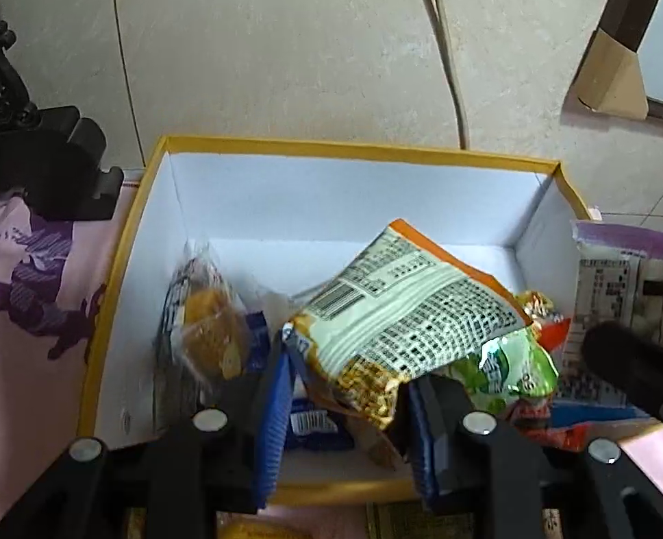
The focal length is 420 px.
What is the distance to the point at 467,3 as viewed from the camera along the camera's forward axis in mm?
312

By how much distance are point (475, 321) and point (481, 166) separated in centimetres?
23.5

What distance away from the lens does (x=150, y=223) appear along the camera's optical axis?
0.873ft

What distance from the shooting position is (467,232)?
0.377 meters

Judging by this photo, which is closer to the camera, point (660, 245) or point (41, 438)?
point (660, 245)

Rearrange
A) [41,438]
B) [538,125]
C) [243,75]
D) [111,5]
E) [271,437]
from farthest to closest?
[538,125] → [243,75] → [111,5] → [41,438] → [271,437]

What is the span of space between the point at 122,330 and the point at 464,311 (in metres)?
0.190

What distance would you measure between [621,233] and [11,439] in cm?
40.0

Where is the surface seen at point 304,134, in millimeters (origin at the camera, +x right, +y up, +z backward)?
(-29, 142, -426)

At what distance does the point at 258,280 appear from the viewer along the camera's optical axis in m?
0.356

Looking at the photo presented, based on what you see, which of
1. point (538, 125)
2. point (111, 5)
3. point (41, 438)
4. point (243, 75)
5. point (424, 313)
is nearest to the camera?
point (424, 313)

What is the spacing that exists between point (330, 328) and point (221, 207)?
0.260 meters

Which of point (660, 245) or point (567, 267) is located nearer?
point (660, 245)

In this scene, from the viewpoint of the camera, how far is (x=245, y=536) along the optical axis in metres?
0.213

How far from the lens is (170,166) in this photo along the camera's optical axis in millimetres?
296

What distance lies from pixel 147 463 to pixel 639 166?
681mm

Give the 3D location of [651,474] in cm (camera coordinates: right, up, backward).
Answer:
(28.5, -19.4, -26.6)

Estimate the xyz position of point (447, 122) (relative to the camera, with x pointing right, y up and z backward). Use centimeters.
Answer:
(12.6, 15.8, -42.5)

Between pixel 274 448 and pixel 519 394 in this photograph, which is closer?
pixel 274 448

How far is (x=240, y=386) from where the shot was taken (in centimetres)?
9.8

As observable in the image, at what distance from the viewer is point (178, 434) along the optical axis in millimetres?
77

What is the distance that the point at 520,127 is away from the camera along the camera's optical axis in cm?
43.6

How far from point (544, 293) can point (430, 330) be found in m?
0.290
